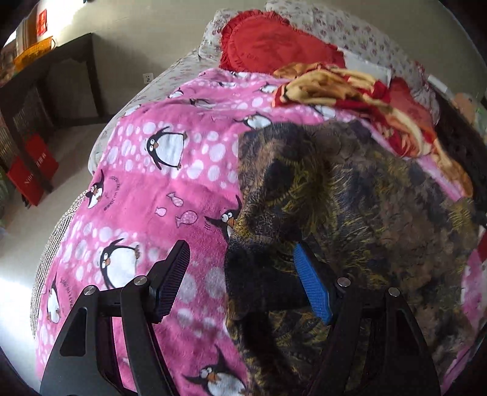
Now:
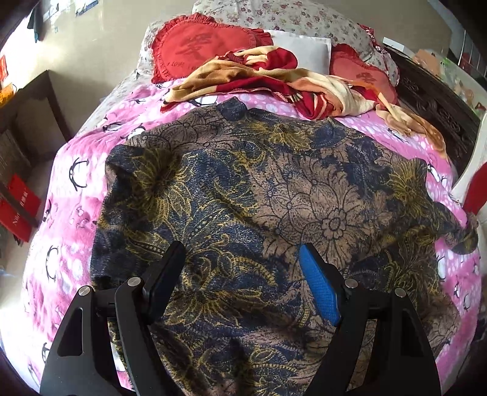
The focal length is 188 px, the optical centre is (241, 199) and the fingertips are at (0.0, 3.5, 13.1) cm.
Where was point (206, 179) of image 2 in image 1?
[356, 197]
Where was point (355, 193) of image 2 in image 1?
[432, 228]
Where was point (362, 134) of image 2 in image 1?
[434, 179]
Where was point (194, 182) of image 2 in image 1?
[346, 197]
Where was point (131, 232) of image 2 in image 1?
[280, 243]
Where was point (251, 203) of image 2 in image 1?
[379, 226]
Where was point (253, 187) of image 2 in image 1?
[381, 212]
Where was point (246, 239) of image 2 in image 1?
[377, 257]
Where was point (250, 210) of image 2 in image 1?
[378, 232]
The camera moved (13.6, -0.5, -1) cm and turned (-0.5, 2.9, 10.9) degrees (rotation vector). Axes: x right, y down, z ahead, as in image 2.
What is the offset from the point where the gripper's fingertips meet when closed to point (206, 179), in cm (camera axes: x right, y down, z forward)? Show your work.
Same point in image 1: (356, 197)
Lens distortion: too large to triangulate
Depth by eye ≈ 17.9 cm
Right of the camera = (x - centre x) · depth / focal length = (206 - 241) · 17.9 / 188 = -3.3 cm
Down from the camera = (y - centre y) · depth / focal length = (179 - 199) · 17.9 / 188 = -1.9 cm
Offset = (right, down, depth) - fingertips = (-3.3, -1.9, 17.9) - (0.0, 3.5, 13.1) = (-3.3, -5.4, 4.8) cm
Is that point where the fingertips would close? no
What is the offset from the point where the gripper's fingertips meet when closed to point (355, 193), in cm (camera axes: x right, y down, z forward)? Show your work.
Same point in image 1: (432, 228)
Lens distortion: too large to triangulate
Depth by eye ≈ 17.8 cm
Right of the camera ≈ 12.4 cm
Down from the camera ≈ -0.6 cm
Offset = (right, down, depth) - fingertips = (12.4, -0.6, 17.8) - (0.0, 3.5, 13.1) = (12.4, -4.1, 4.7) cm
Is that point where the fingertips would close? no
